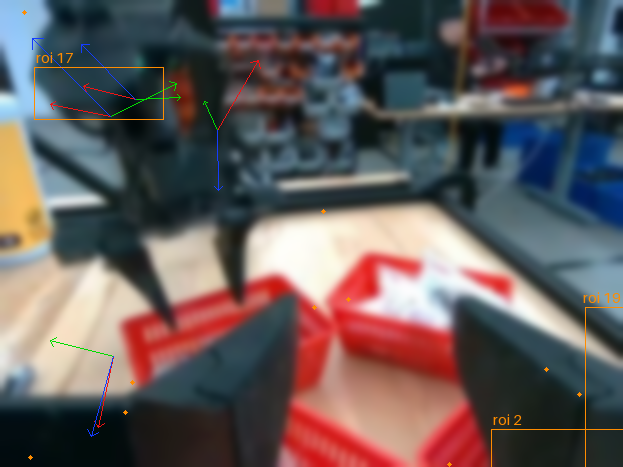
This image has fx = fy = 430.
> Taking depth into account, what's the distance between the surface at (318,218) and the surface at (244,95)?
around 169.0 cm
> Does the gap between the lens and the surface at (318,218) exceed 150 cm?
no
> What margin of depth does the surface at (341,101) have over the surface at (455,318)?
around 202.9 cm
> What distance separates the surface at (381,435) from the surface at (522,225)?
around 262.0 cm
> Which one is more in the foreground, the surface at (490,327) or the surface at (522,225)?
the surface at (490,327)
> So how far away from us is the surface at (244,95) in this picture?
around 220.8 cm
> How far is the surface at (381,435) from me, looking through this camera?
around 31.4 cm
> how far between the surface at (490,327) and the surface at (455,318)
around 1.9 cm
